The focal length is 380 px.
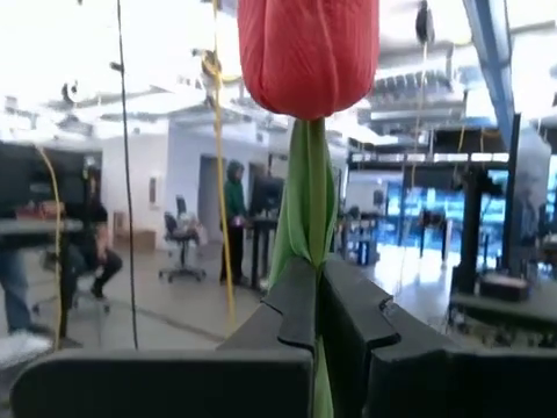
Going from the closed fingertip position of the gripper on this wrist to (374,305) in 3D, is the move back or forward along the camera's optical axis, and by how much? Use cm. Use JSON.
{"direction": "back", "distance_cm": 3.7}

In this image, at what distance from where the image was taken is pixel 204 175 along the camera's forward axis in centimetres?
609.2

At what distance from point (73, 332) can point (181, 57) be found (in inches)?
130.80

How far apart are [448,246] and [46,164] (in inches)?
190.53

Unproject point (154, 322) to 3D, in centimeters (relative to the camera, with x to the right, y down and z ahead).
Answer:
(-121.6, 111.4, 369.1)

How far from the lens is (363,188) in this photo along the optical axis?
5.474 meters

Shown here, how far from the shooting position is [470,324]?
3.740 ft

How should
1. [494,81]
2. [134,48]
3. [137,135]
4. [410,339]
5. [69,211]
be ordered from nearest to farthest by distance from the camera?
1. [410,339]
2. [69,211]
3. [494,81]
4. [134,48]
5. [137,135]

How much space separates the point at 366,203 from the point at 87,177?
390.5 centimetres

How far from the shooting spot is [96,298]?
163.29 inches

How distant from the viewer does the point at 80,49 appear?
450.3 centimetres

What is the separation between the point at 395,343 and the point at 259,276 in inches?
196.55

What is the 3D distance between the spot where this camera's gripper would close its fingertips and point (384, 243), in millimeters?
5533

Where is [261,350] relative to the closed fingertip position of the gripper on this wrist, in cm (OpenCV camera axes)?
(-1.4, 0.2, -5.2)

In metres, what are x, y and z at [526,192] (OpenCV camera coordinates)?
(0.747, -0.051, 1.119)

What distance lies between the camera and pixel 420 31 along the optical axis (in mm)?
3880

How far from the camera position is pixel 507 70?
309.8 centimetres

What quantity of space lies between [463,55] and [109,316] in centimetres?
463.1

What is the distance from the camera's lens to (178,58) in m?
4.695

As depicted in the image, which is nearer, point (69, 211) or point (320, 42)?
point (320, 42)

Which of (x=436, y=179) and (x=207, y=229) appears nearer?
(x=436, y=179)

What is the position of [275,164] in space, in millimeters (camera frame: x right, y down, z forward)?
(-42, -675, 5709)

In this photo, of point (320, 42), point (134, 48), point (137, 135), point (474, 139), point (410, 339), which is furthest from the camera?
point (137, 135)

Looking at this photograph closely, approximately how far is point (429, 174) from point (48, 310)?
4778mm

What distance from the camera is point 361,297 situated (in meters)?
0.076

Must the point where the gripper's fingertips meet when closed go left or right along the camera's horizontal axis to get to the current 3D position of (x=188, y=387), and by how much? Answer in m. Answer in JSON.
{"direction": "left", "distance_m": 0.019}

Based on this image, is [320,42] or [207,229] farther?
[207,229]
